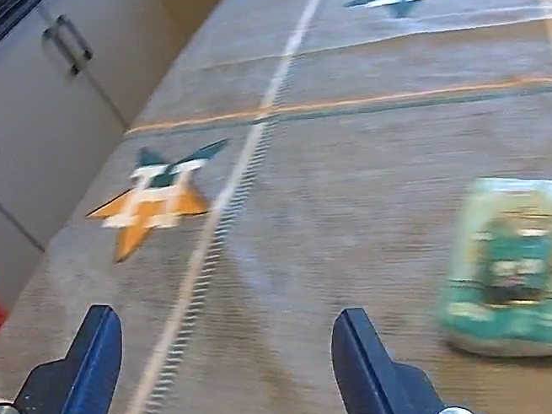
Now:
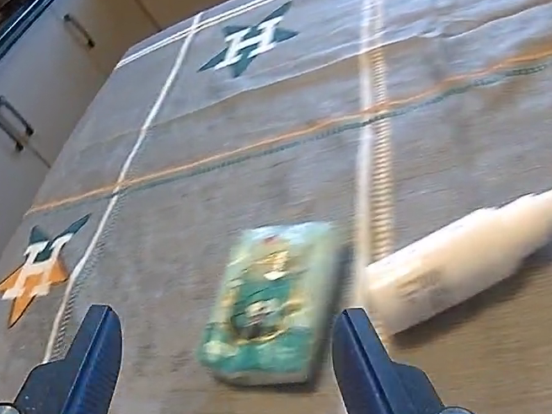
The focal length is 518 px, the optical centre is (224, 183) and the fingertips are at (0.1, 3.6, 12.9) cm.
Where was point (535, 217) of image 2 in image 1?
out of view
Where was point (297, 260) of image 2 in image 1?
out of view
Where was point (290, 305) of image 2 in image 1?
[551, 267]
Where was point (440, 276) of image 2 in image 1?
out of view
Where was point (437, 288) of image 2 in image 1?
out of view
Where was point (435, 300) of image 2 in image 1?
out of view
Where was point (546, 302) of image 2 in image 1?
out of view
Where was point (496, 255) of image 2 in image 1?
out of view
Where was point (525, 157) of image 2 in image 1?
out of view
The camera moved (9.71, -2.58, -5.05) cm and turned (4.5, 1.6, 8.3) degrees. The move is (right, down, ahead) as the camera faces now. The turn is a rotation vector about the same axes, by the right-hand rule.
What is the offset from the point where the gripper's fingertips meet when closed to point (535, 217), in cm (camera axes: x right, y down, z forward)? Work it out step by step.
Same point in image 1: out of view, so can't triangulate
Depth by eye: about 17.4 cm
Right of the camera: about 12.0 cm
Down from the camera: about 1.3 cm
Offset = (right, down, depth) - fingertips = (12.0, 1.3, 17.4) - (0.1, 3.6, 12.9) = (11.9, -2.3, 4.5) cm
Between the fingers? no
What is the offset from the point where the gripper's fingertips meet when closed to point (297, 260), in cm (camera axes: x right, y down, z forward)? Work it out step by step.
Same point in image 1: out of view, so can't triangulate
Depth by eye: about 23.4 cm
Right of the camera = (x - centre x) * depth / focal length = (297 - 224) * 23.4 / 518 = 3.3 cm
Down from the camera = (y - centre y) * depth / focal length = (260 - 183) * 23.4 / 518 = 3.5 cm
Offset = (right, down, depth) - fingertips = (3.3, 3.5, 23.4) - (0.1, 3.6, 12.9) = (3.2, -0.1, 10.5) cm
Between the fingers? no
